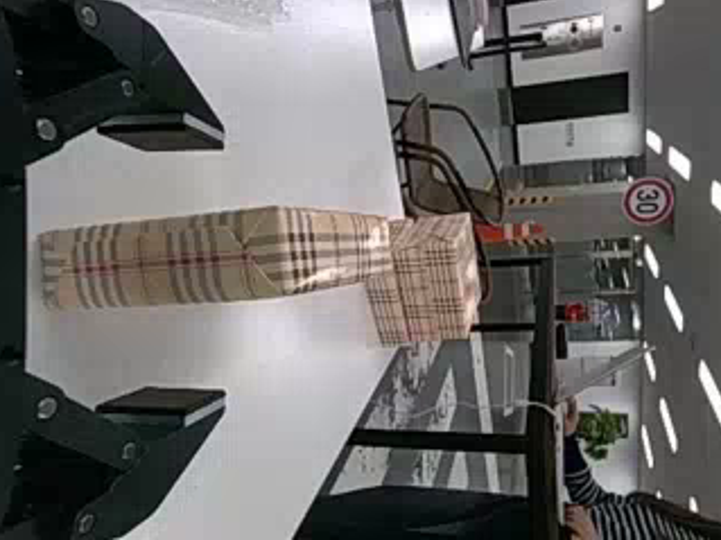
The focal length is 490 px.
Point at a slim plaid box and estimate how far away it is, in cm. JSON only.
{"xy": [247, 254], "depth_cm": 16.2}
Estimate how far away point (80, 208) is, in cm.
20.2
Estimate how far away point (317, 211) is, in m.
0.188
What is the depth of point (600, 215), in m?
5.963
